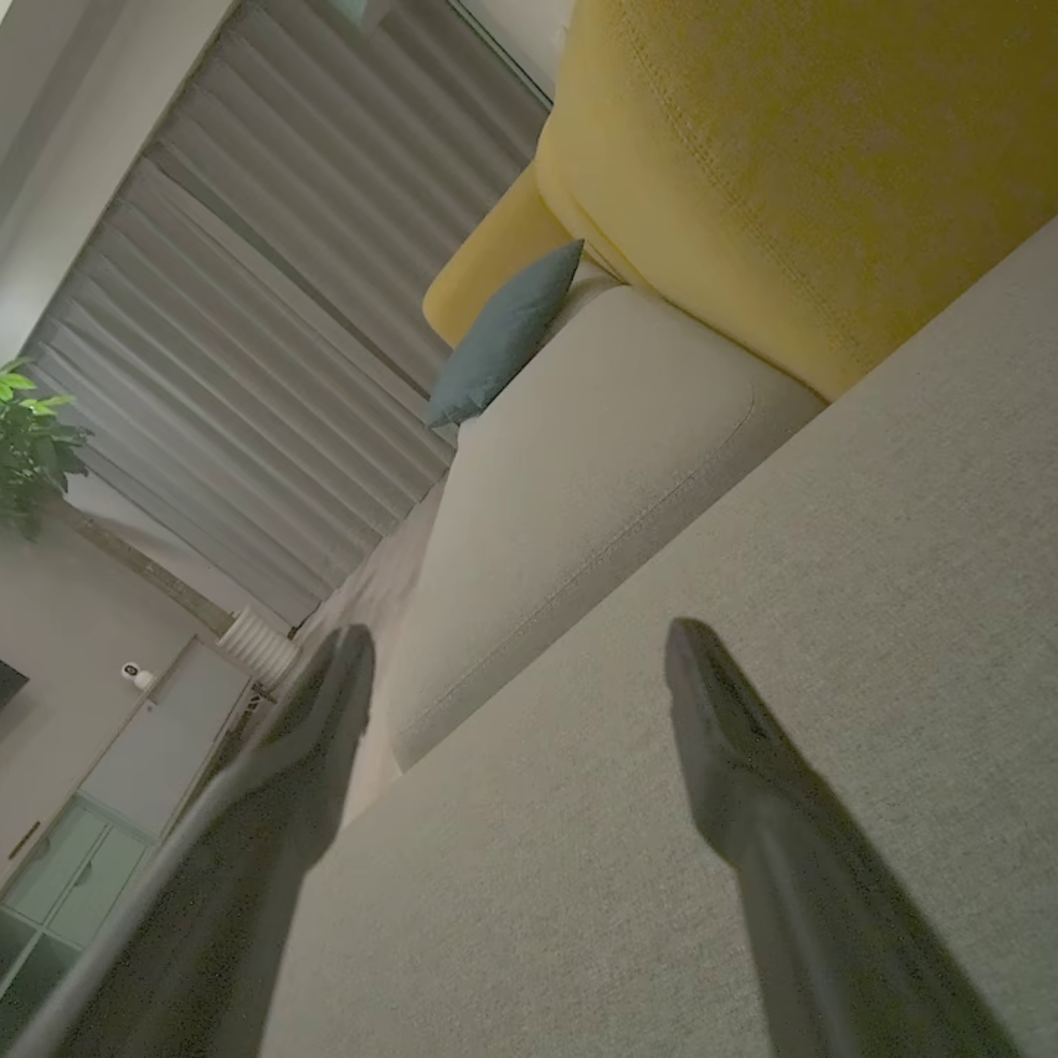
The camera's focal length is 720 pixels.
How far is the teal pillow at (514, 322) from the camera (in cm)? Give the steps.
Physical size ~ 51.4 cm
Edge pixels: (446, 423), (567, 246)
Size in pixels = sqrt((567 - 446)**2 + (423 - 246)**2) = 214 px
Depth = focal length * physical size / size in pixels = 720 * 51.4 / 214 = 172.9 cm
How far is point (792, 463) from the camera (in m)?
0.417
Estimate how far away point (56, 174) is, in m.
3.358
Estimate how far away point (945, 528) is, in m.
0.280
